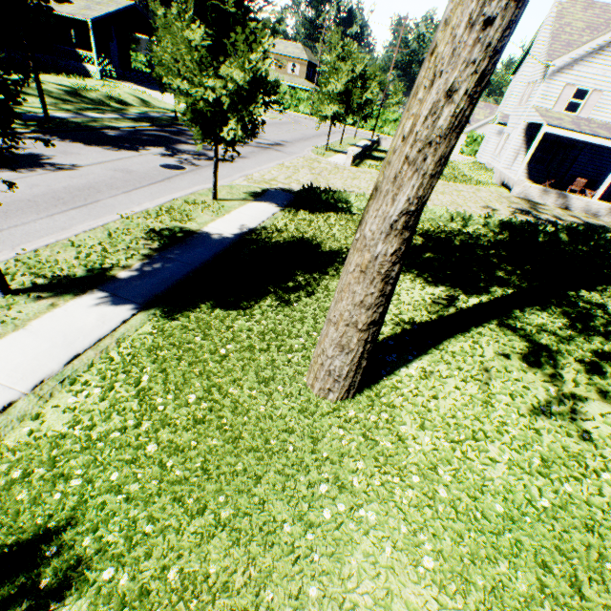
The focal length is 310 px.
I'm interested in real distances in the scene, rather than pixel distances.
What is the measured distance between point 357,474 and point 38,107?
2540 cm

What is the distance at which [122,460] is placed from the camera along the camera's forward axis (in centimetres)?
349

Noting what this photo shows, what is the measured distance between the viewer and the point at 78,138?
14.4 metres

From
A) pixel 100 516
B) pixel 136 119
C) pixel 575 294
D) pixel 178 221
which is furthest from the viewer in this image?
pixel 136 119

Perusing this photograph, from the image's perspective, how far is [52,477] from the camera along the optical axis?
3254mm

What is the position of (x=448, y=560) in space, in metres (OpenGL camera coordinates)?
(1.37, -2.46, -2.94)

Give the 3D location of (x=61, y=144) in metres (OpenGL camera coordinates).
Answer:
(-10.52, 6.94, -13.17)

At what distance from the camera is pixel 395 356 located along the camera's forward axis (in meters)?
5.38

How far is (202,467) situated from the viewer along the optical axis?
3.51 meters

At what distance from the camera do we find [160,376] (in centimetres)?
454

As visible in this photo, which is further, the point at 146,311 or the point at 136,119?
the point at 136,119

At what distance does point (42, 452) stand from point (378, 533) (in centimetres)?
380

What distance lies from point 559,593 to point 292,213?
10822 mm

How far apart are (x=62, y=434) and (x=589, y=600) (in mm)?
5641

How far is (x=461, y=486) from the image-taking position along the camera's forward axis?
357 centimetres

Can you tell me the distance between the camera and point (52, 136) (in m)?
13.9

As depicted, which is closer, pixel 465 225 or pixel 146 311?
pixel 146 311

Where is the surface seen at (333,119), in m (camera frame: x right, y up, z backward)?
(2.14, 14.13, -23.25)

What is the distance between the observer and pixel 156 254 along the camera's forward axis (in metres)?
7.35

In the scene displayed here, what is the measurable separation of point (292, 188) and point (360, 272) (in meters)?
12.3

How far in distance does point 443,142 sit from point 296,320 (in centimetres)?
401

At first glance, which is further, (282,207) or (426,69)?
(282,207)

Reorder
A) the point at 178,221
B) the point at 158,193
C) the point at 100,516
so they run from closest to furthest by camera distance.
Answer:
1. the point at 100,516
2. the point at 178,221
3. the point at 158,193
